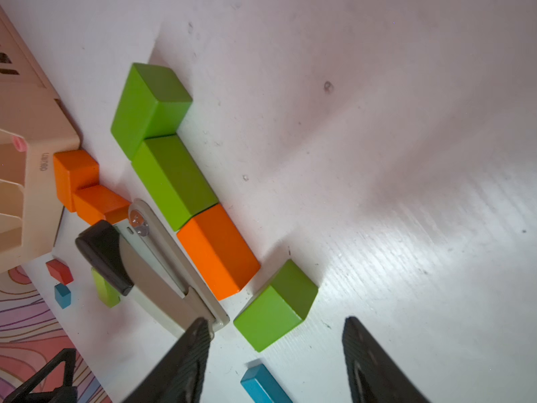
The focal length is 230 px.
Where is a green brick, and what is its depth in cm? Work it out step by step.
Position in the image: (165, 167)
Edges: (147, 139), (195, 214)
Apparent size = √((195 − 147)² + (214 − 139)²) = 89 px
Real size ≈ 6.0 cm
Depth = focal length × real size ÷ apparent size = 230 × 6.0 ÷ 89 = 15.5 cm
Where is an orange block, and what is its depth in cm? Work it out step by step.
Position in the image: (218, 251)
Edges: (195, 215), (242, 287)
Apparent size = √((242 − 195)² + (287 − 215)²) = 86 px
Real size ≈ 5.9 cm
Depth = focal length × real size ÷ apparent size = 230 × 5.9 ÷ 86 = 15.8 cm
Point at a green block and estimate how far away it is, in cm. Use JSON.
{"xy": [156, 99], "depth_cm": 14.0}
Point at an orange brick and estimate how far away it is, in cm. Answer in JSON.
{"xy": [100, 203], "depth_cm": 23.6}
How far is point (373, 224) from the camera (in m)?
0.131
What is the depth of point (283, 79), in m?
0.129
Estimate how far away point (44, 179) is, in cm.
26.4
